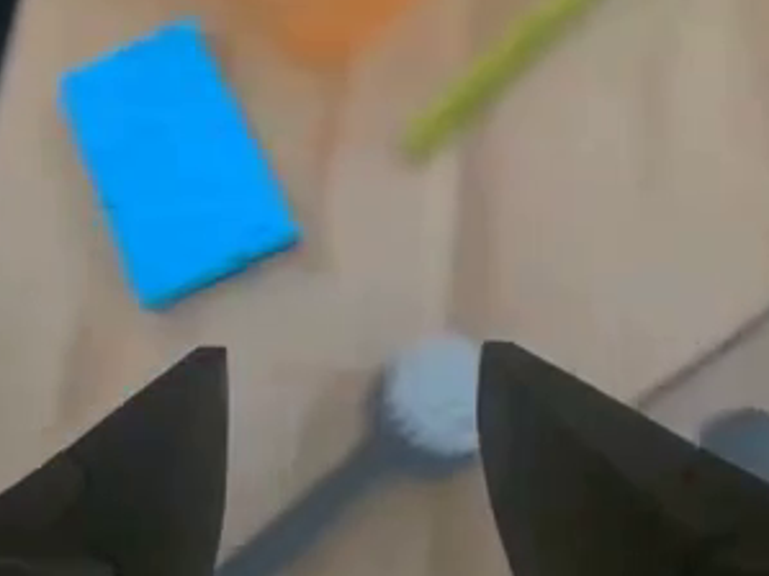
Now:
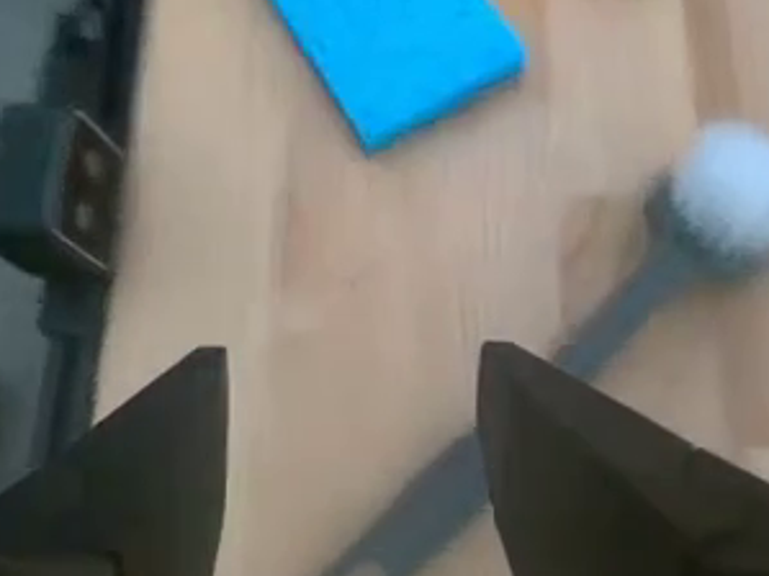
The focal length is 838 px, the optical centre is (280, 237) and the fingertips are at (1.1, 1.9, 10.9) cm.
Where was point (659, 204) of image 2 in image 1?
[374, 401]
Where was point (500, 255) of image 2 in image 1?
[252, 419]
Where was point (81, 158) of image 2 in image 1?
out of view
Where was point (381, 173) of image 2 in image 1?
[170, 326]
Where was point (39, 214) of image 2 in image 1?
out of view
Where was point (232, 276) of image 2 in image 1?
[22, 413]
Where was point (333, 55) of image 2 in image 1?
[126, 217]
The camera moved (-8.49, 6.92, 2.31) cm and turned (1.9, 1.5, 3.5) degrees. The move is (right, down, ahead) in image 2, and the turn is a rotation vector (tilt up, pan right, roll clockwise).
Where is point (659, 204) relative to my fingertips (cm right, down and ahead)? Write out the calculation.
In image 1: (374, 401)
Lens distortion: small
Without the rotation = (374, 401) rotated by (-1.9, -1.5, -3.5) degrees = (363, 424)
Disparity in x = 363 - 659 = -296 px
Pixels from centre = 363 - 280 = 83 px
Depth = (focal length * move right - pixels from centre * move ahead) / disparity = (838 * (-8.49) - 83 * 2.31) / (-296) = (-7114.62 - 191.73) / (-296) = -7306.35 / (-296) = 24.7 cm
Right of the camera = (x - centre x) * depth / focal length = (659 - 280) * 24.7 / 838 = 11.2 cm
Down from the camera = (y - centre y) * depth / focal length = (204 - 237) * 24.7 / 838 = -1.0 cm
Offset = (right, down, depth) - fingertips = (11.2, -1.0, 24.7) - (1.1, 1.9, 10.9) = (10.1, -2.9, 13.8) cm
Is that point where the fingertips would close? no
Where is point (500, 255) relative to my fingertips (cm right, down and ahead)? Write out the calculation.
In image 1: (252, 419)
Lens distortion: small
Without the rotation = (252, 419) rotated by (-1.9, -1.5, -3.5) degrees = (242, 451)
Disparity in x = 242 - 500 = -258 px
Pixels from centre = 242 - 280 = -38 px
Depth = (focal length * move right - pixels from centre * move ahead) / disparity = (838 * (-8.49) - (-38) * 2.31) / (-258) = (-7114.62 - (-87.78)) / (-258) = -7026.84 / (-258) = 27.2 cm
Right of the camera = (x - centre x) * depth / focal length = (500 - 280) * 27.2 / 838 = 7.1 cm
Down from the camera = (y - centre y) * depth / focal length = (255 - 237) * 27.2 / 838 = 0.6 cm
Offset = (right, down, depth) - fingertips = (7.1, 0.6, 27.2) - (1.1, 1.9, 10.9) = (6.0, -1.3, 16.3) cm
Is that point where the fingertips would close? no
